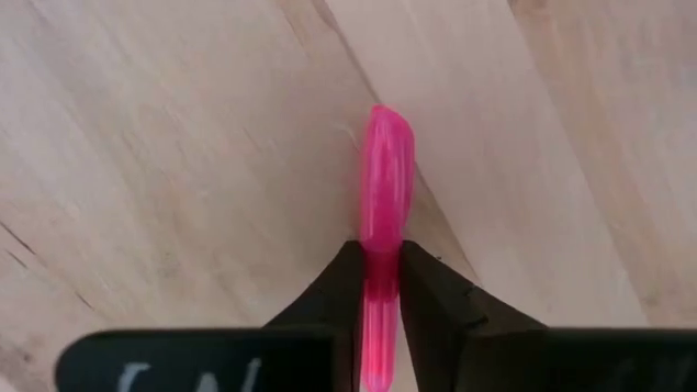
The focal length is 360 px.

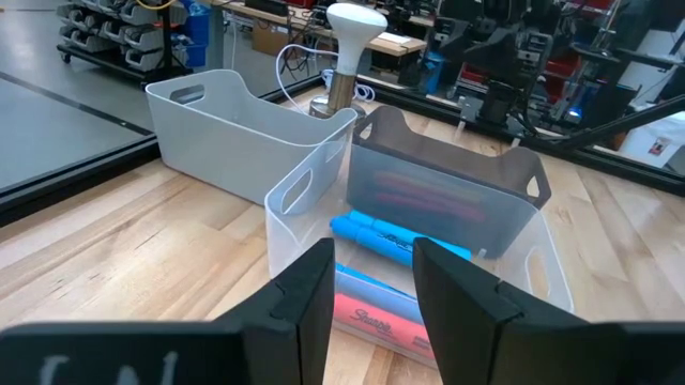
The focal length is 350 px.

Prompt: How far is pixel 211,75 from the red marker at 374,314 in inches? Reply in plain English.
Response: Roughly 13.7 inches in a straight line.

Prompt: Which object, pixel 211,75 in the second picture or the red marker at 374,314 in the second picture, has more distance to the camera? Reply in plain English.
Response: Probably pixel 211,75 in the second picture.

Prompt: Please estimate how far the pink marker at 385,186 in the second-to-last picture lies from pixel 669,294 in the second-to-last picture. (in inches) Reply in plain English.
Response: Close to 4.2 inches.

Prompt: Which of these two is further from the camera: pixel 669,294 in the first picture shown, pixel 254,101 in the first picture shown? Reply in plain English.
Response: Pixel 669,294 in the first picture shown.

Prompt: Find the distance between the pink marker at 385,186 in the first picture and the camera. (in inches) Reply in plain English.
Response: Roughly 3.6 inches.

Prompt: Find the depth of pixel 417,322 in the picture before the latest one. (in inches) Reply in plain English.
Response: Its depth is about 3.3 inches.

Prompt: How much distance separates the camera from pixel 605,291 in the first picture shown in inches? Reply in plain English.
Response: It's about 4.4 inches away.

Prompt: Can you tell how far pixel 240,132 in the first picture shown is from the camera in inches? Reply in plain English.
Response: Looks like 3.5 inches.

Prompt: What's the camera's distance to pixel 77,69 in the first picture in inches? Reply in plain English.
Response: 3.3 inches or so.

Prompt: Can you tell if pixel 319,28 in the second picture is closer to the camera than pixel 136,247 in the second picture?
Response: No

